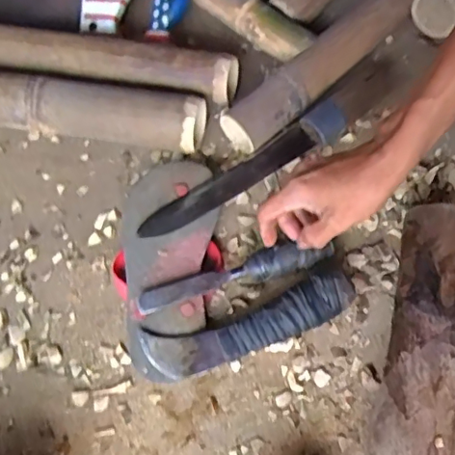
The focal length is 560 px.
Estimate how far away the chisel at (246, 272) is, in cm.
55.2
